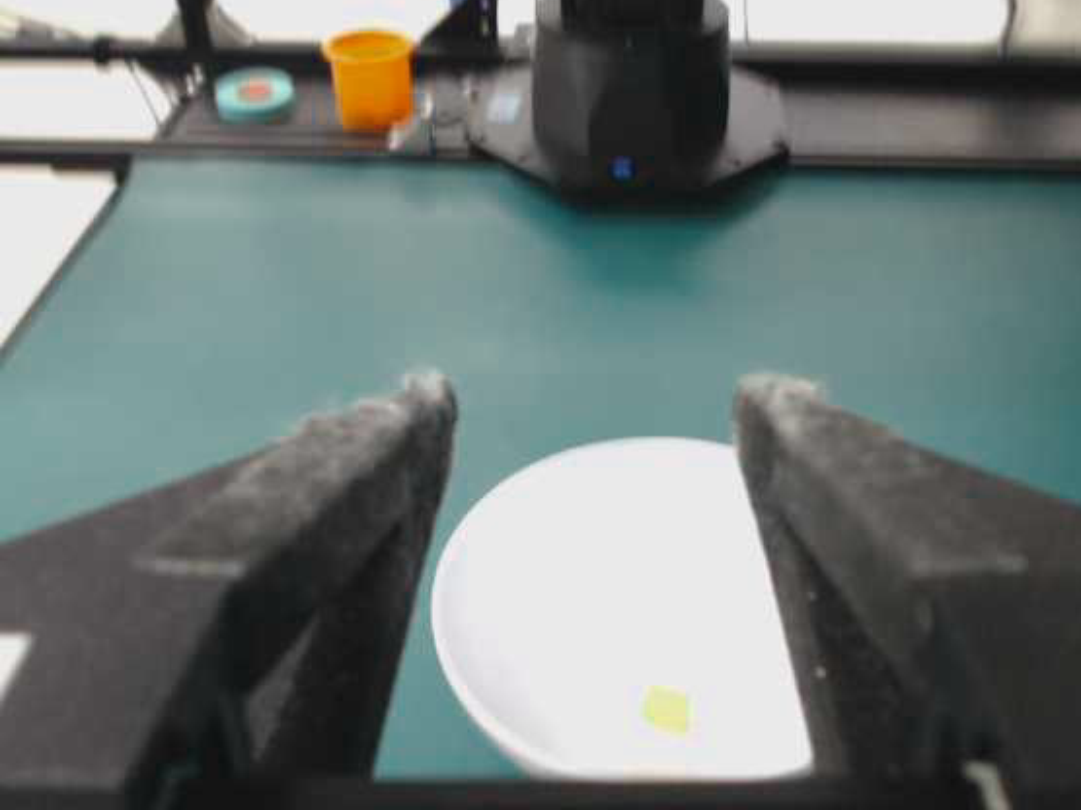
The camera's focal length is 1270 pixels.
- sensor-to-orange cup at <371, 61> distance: 31.9 in
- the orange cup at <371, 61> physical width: 2.0 in
